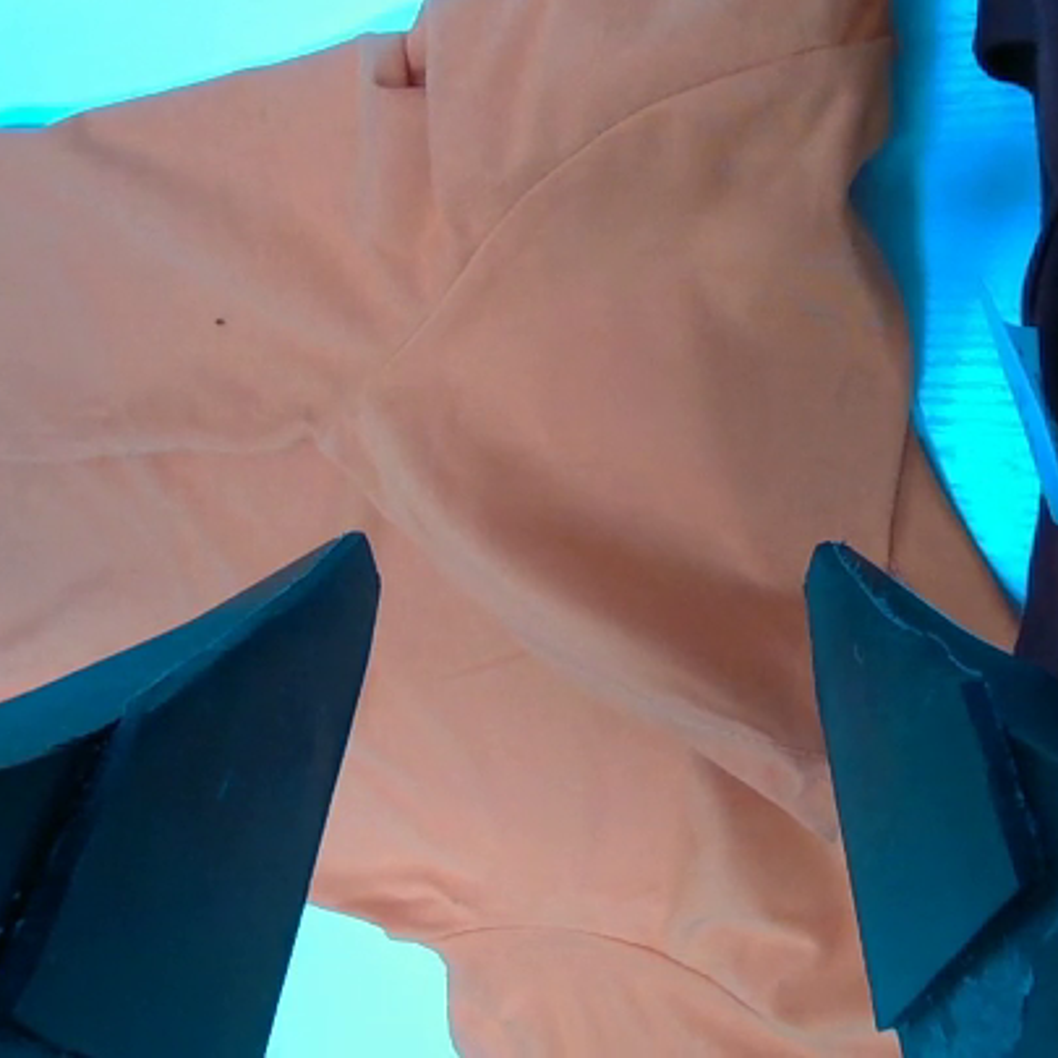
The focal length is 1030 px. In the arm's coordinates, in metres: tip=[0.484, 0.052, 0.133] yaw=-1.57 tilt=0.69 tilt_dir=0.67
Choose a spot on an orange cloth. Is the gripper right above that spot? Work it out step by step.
Orange cloth: pixel (508, 288)
Where the gripper would land: (819, 370)
Gap right in the image ≈ -0.085 m
Gap up in the image ≈ 0.011 m
Image right, in the arm's axes = (cos(yaw), sin(yaw)) = (cos(-1.57), sin(-1.57)) = (0.001, -1.000)
Image up, in the arm's axes = (-sin(yaw), cos(yaw)) = (1.000, 0.001)
Move = gap right · image right + gap up · image up = -0.085 · (0.001, -1.000) + 0.011 · (1.000, 0.001) = (0.011, 0.085) m
Target = tip + move = (0.484, 0.052) + (0.011, 0.085) = (0.495, 0.137) m
Length of the move = √(0.011² + 0.085²) = 0.086 m
Lined up (within 0.02 m)? 0.086 ≥ 0.02, so no
